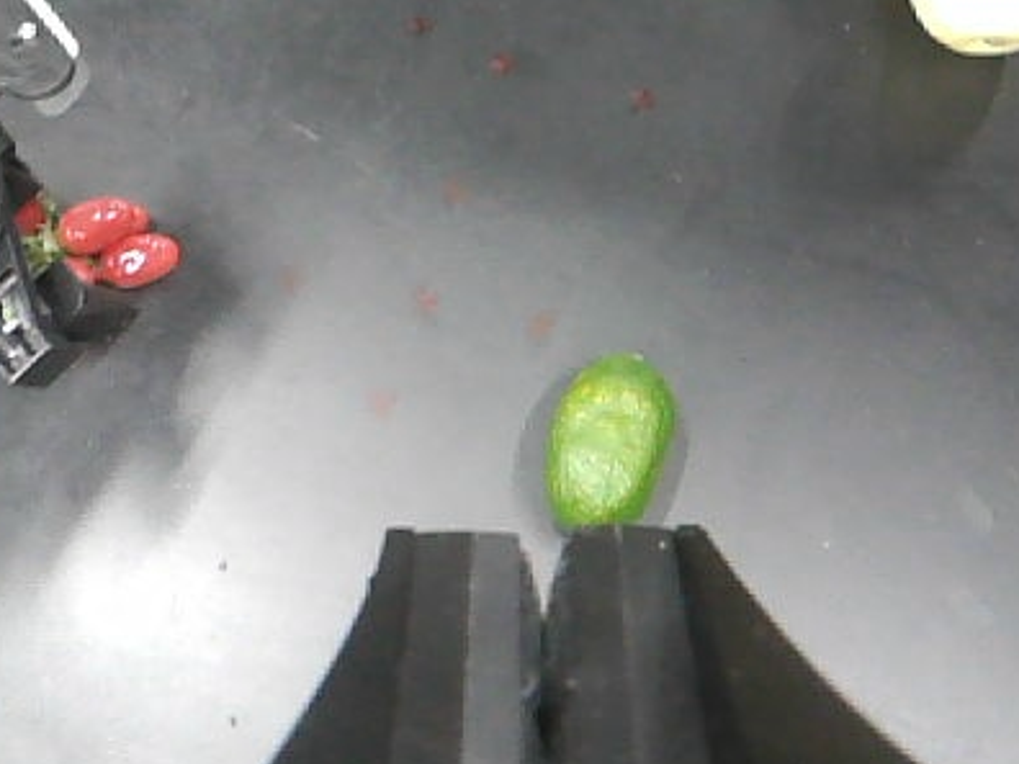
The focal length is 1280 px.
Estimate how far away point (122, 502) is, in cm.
55.9
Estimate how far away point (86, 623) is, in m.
0.538
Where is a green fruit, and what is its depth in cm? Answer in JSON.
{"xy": [611, 438], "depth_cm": 53.5}
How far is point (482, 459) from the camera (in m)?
0.575
